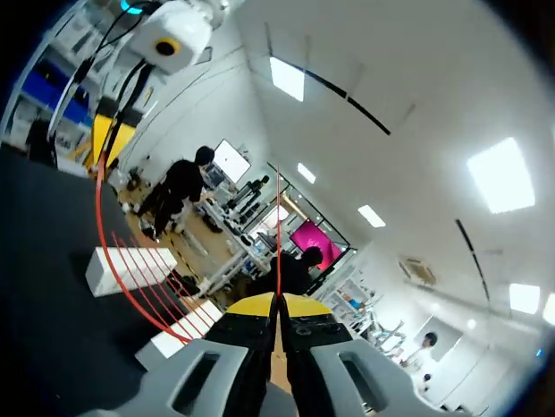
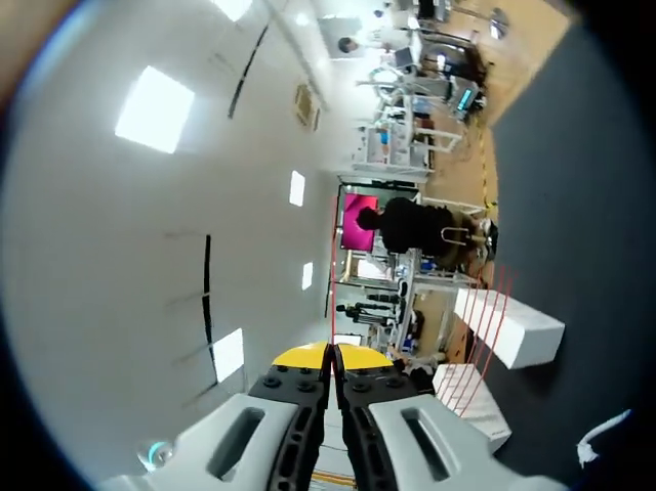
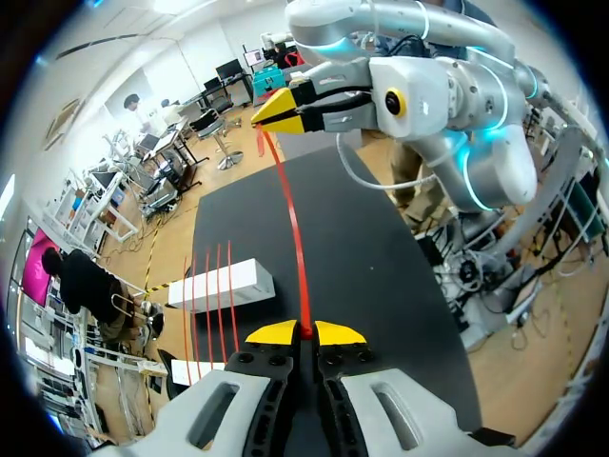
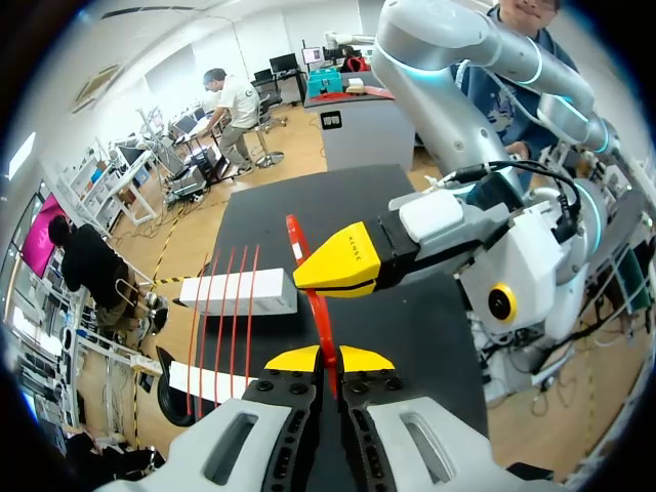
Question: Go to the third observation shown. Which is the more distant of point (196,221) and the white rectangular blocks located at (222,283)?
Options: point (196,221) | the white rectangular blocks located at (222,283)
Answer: point (196,221)

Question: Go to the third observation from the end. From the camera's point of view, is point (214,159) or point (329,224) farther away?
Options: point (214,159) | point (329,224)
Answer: point (329,224)

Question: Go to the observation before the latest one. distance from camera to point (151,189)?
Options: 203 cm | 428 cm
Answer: 203 cm

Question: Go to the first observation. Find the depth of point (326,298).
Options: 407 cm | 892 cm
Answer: 407 cm

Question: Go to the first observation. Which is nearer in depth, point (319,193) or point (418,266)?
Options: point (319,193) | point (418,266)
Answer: point (418,266)

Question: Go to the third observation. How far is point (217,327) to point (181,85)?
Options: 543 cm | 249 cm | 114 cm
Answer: 543 cm

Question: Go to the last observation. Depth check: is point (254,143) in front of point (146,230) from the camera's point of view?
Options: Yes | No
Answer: No

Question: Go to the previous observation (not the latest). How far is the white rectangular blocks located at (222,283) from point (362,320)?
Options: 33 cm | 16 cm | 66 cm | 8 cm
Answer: 33 cm

